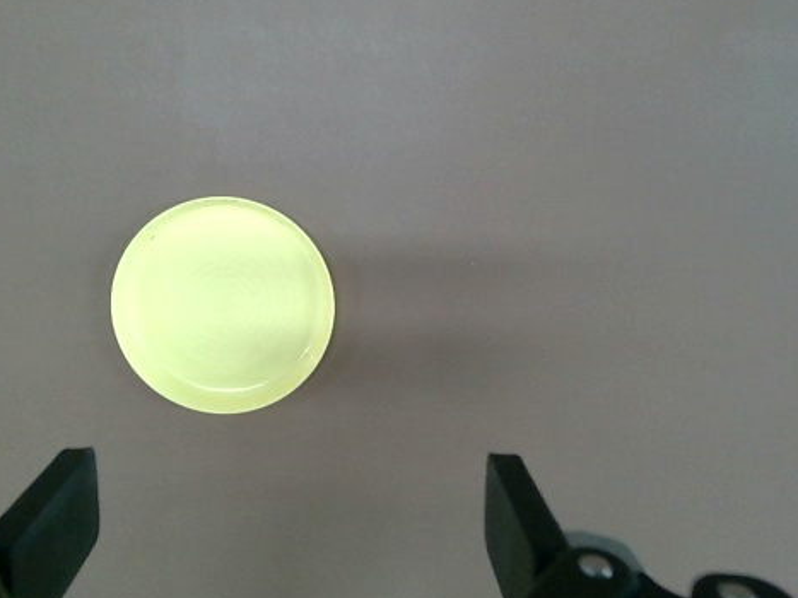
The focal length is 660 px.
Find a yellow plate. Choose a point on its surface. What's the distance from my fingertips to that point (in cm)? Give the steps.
Where the fingertips would meet: pixel (297, 467), depth ~ 16.4 cm
Yellow plate: pixel (224, 308), depth ~ 56.5 cm
Ahead = object depth - fingertip depth = 56.5 - 16.4 = 40.1 cm
Right of the fingertips ~ -8.8 cm
Down from the fingertips ~ 1.0 cm
Straight-line distance = sqrt(ahead**2 + right**2 + down**2) = sqrt(40.1**2 + (-8.8)**2 + 1.0**2) = 41.1 cm
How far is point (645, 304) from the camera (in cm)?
57.5
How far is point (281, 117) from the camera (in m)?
0.55
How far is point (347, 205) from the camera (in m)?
0.56
